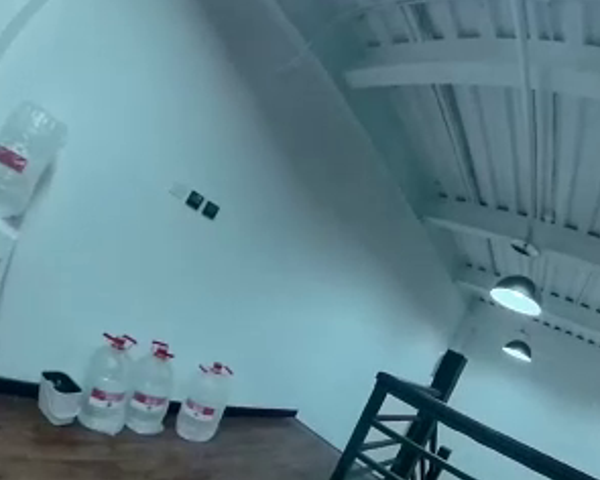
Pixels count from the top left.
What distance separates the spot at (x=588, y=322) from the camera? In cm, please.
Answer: Roughly 302.6 centimeters from the viewpoint.
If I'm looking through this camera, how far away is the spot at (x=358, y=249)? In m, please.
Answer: 2.980 meters, roughly.
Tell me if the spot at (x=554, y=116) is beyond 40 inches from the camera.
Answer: Yes
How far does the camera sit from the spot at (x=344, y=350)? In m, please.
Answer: It's about 3.138 meters away.
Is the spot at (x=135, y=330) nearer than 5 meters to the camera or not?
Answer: Yes
